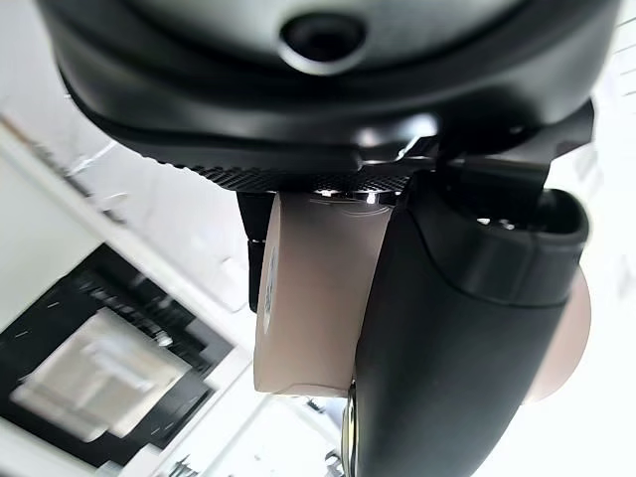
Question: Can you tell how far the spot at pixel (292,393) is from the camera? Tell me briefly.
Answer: 0.086m, roughly.

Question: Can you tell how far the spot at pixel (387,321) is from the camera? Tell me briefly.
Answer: 0.068m, roughly.

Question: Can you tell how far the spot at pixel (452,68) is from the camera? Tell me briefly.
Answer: 0.046m, roughly.

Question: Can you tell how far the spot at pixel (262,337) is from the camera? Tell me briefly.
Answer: 0.092m, roughly.

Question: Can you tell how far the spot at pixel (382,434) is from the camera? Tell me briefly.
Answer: 0.072m, roughly.

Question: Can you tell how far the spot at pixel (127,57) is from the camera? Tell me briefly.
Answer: 0.044m, roughly.

